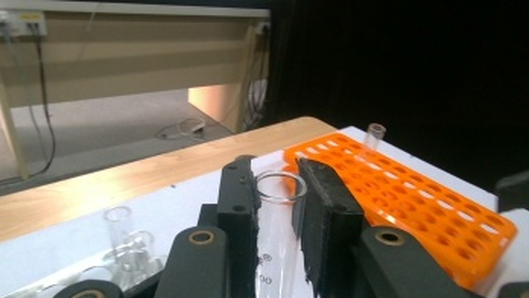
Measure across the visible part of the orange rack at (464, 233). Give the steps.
Actual size ≈ 24.6 cm
Edges: (315, 138), (496, 261)
Size in pixels = √((496 - 315)² + (261 - 138)²) = 219 px
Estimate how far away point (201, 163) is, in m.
0.497
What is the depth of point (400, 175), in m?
0.406
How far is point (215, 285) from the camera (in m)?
0.060
